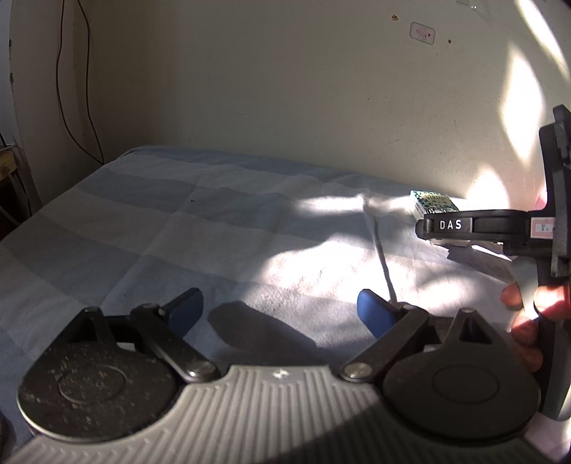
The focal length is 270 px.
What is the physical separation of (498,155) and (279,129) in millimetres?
344

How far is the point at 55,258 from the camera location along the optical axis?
0.177 meters

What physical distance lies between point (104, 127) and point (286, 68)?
0.346 meters

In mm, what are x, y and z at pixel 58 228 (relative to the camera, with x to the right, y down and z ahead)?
(-228, -2, 208)

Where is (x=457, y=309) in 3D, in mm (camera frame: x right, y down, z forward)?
(141, 62, 168)

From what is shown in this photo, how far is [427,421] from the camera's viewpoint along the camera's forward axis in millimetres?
39

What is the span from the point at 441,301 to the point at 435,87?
0.273 metres

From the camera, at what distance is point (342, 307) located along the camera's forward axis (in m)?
0.171

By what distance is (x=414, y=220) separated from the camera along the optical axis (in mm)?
267

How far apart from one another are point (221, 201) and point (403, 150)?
0.844 ft

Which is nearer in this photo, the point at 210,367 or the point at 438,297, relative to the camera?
the point at 210,367

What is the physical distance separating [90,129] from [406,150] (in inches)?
21.43

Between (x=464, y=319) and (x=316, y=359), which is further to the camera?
(x=316, y=359)

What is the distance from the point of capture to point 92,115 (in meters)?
0.379

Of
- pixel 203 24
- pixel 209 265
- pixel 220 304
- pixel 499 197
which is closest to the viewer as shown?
pixel 220 304

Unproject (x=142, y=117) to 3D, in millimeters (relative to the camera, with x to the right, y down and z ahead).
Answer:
(-227, -188, 376)

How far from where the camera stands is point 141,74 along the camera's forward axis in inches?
13.00

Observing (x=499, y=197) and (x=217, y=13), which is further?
(x=499, y=197)

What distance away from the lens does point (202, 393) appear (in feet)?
0.174

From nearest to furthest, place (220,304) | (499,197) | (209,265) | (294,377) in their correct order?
(294,377) → (220,304) → (209,265) → (499,197)

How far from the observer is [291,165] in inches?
13.98

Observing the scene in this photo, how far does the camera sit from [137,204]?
9.96 inches

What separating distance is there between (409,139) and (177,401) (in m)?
0.380
